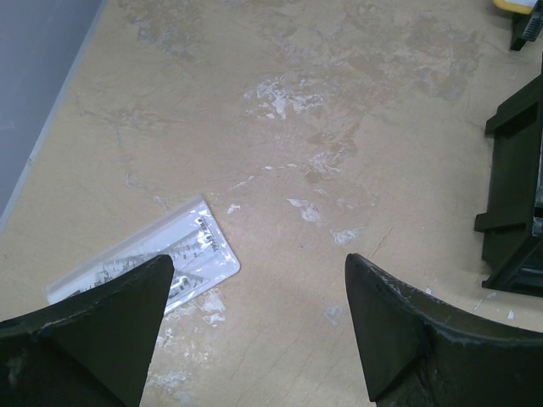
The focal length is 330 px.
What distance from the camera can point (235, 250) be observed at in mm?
310

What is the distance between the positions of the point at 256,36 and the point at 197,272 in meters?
0.247

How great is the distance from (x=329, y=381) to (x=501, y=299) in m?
0.166

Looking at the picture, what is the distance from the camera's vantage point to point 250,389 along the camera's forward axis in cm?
29.0

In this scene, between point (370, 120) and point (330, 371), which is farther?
point (370, 120)

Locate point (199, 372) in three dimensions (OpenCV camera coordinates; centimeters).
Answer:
(-6.8, 15.0, 29.6)

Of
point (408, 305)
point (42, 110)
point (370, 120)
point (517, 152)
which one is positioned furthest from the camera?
point (42, 110)

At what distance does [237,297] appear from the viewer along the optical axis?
0.993 feet

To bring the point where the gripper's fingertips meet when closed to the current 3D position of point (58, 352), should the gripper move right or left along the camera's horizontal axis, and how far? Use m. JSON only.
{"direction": "left", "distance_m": 0.037}

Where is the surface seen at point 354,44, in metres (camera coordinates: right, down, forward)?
(0.079, -0.164, 0.331)

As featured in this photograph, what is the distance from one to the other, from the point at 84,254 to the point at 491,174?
0.392 metres

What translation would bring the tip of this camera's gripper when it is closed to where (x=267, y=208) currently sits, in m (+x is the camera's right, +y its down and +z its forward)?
(0.001, -0.023, 0.165)

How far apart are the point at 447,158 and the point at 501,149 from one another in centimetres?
4.3

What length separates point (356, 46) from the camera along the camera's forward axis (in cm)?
33.1

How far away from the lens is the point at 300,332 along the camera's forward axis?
294 mm

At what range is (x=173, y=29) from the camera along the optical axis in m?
0.352

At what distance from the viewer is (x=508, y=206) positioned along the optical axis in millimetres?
255

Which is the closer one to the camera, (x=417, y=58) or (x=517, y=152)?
(x=517, y=152)

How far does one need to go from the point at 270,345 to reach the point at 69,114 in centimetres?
31.2

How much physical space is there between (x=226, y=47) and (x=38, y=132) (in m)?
0.232

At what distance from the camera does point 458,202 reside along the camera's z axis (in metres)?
0.300

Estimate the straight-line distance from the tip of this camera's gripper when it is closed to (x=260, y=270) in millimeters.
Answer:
160

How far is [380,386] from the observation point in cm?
10.2

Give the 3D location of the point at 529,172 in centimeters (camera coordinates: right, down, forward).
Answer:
(18.5, -2.5, 23.9)

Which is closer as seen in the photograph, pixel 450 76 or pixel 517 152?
pixel 517 152

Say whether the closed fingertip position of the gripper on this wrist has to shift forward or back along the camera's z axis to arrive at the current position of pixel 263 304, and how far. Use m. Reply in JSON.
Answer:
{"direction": "forward", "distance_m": 0.152}

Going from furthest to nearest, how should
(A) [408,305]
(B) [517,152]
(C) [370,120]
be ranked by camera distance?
1. (C) [370,120]
2. (B) [517,152]
3. (A) [408,305]
